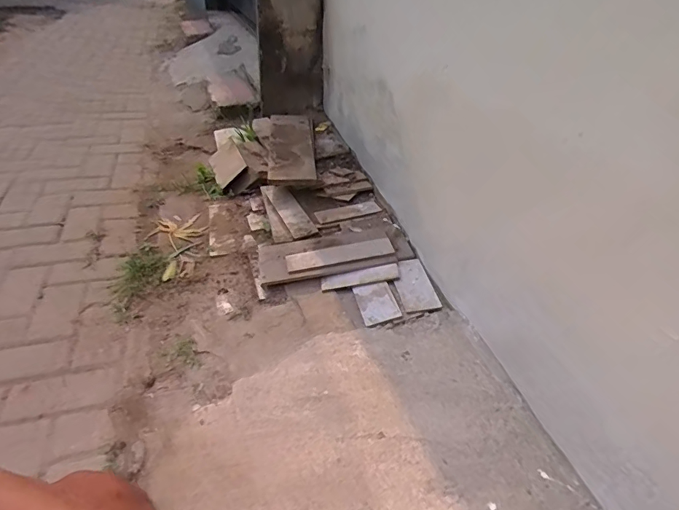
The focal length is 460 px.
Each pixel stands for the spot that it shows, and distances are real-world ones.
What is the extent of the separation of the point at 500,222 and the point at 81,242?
3.984 feet

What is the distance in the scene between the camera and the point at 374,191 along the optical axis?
1.483 meters

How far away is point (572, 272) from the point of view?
0.727 m

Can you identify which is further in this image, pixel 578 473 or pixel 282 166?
pixel 282 166

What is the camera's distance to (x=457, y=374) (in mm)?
924

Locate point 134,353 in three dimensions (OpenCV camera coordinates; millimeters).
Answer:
(-466, 224, 1057)

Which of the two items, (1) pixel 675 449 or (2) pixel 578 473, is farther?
(2) pixel 578 473

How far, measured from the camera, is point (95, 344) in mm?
1069

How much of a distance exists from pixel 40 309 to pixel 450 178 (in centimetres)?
106.4

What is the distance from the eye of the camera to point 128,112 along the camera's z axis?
2614mm

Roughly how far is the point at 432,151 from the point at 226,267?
0.643 metres

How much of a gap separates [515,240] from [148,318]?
0.871 meters

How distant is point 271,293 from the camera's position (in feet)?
3.899

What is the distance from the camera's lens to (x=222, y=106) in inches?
83.58

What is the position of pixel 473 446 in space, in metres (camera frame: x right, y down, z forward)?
(0.232, 0.330, 0.802)

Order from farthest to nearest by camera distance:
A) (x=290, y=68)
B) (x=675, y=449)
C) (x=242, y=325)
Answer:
(x=290, y=68), (x=242, y=325), (x=675, y=449)

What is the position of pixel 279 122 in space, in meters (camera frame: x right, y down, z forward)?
(-0.249, -0.551, 1.925)

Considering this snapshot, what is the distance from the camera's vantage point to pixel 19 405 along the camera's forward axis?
928 millimetres

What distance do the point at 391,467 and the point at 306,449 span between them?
14.9 cm

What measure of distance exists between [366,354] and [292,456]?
0.858 feet

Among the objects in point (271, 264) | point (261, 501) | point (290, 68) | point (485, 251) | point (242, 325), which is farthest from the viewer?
point (290, 68)

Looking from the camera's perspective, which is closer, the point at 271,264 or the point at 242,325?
the point at 242,325

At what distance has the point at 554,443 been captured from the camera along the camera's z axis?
79.0 cm
